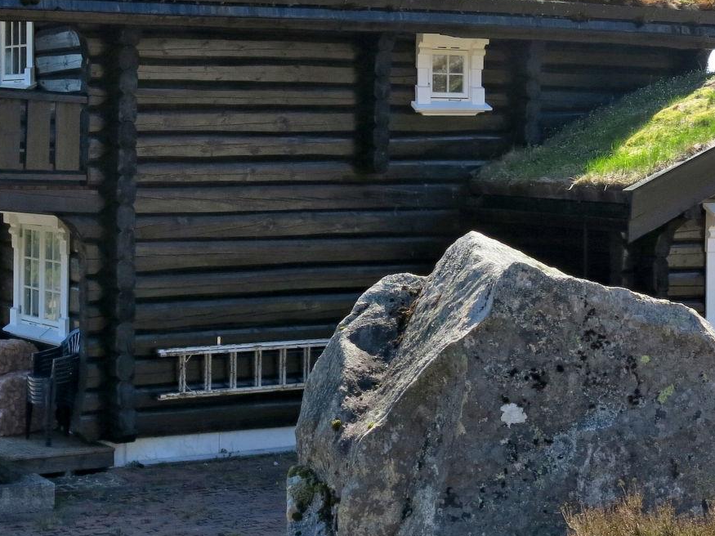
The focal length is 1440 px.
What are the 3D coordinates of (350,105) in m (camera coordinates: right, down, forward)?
(-0.08, -1.83, 16.37)

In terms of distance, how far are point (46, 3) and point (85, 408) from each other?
424 cm

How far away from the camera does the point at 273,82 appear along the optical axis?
15.8 meters

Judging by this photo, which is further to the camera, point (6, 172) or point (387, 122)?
point (387, 122)

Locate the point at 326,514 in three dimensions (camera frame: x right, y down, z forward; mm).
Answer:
(-177, 1329, 7960)

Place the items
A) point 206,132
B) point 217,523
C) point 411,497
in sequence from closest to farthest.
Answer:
point 411,497 → point 217,523 → point 206,132

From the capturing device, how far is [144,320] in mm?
15063

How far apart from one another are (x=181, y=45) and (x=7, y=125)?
7.50ft

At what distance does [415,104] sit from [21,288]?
17.1 feet

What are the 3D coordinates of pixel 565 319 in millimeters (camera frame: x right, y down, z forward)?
(1097, 266, 7976)

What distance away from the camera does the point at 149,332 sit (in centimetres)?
1516

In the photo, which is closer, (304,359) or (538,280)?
(538,280)

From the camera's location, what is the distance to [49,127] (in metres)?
14.0

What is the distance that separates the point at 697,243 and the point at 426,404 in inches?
361

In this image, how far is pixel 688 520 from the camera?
286 inches

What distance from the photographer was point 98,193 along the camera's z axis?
14.7 metres

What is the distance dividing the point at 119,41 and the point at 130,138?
3.30 feet

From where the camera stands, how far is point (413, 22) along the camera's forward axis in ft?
51.6

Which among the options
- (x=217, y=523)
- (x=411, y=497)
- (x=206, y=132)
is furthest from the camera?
(x=206, y=132)

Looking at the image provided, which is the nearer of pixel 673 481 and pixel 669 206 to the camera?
pixel 673 481

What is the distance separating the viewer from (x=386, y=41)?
52.3 ft

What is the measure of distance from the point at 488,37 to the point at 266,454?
5.36 m

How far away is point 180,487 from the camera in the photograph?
14246 mm
